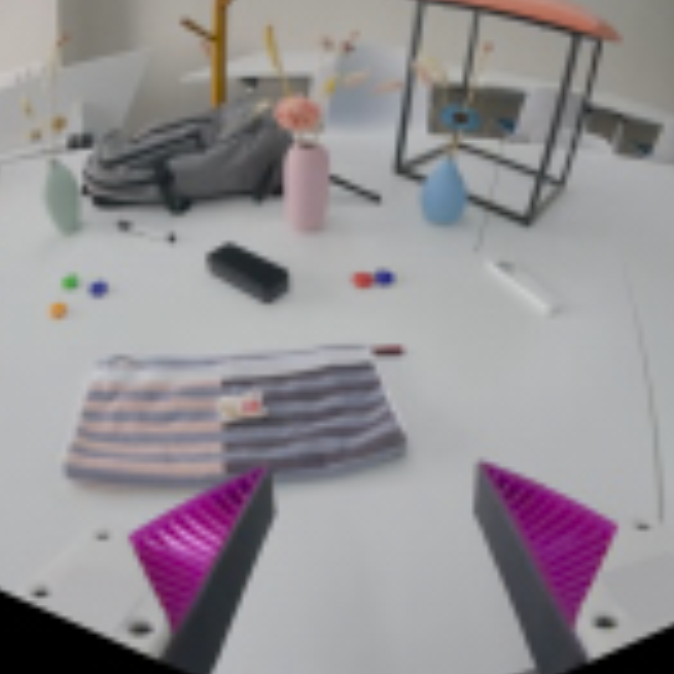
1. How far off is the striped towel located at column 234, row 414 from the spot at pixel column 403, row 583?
24.3 cm.
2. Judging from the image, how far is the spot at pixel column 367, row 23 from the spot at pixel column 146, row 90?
147.8 cm.
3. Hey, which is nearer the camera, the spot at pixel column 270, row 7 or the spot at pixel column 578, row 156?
The spot at pixel column 578, row 156.
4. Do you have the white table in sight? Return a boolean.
True
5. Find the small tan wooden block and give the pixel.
Small tan wooden block not visible.
